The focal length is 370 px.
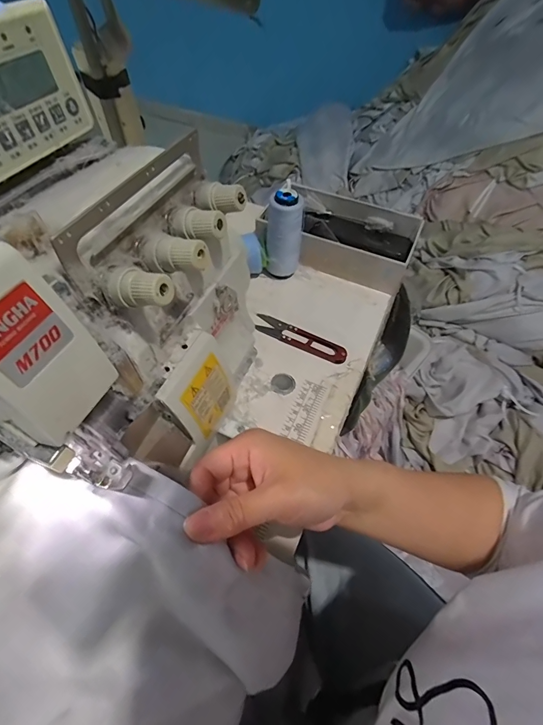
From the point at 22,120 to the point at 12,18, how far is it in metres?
0.049

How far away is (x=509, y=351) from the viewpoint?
123.6 cm

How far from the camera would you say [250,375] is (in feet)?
1.350

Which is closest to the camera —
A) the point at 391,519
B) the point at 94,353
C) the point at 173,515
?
the point at 94,353

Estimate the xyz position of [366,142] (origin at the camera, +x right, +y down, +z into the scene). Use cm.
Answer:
(39.7, -92.0, 155.1)

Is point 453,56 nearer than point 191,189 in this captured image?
No

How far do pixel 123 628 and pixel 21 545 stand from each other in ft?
0.230

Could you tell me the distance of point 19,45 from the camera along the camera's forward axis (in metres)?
0.213

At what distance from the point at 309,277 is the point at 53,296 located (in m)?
0.388

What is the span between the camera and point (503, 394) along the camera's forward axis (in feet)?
3.748

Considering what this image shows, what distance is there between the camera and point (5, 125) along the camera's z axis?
216 millimetres

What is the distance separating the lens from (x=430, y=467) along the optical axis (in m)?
1.123

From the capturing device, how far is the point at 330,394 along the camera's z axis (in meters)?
0.402

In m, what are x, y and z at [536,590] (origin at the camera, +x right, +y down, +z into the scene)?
(0.179, 0.154, 0.251)

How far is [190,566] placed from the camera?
8.34 inches

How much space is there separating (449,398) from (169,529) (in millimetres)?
1131

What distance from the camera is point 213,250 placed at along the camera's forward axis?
0.998 feet

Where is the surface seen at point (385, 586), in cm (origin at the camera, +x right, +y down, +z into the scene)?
(15.2, 29.7, 49.3)

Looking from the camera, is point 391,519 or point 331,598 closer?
point 391,519

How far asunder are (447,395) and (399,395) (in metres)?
0.349

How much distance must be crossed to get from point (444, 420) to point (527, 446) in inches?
9.40

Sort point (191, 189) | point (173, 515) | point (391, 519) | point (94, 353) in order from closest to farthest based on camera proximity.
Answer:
1. point (94, 353)
2. point (173, 515)
3. point (191, 189)
4. point (391, 519)

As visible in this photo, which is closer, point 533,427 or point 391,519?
point 391,519
